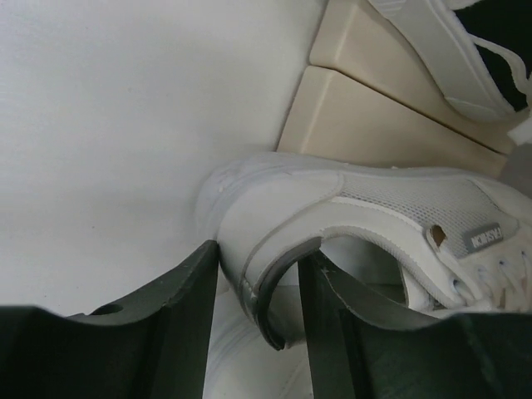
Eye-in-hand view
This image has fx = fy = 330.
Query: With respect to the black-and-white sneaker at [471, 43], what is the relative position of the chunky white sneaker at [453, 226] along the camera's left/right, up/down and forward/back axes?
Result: Left by 1.5 cm, down by 8.4 cm, back by 1.0 cm.
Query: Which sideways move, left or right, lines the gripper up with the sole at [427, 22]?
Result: Right.
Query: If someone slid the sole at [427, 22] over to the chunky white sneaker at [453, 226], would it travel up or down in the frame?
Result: Down.
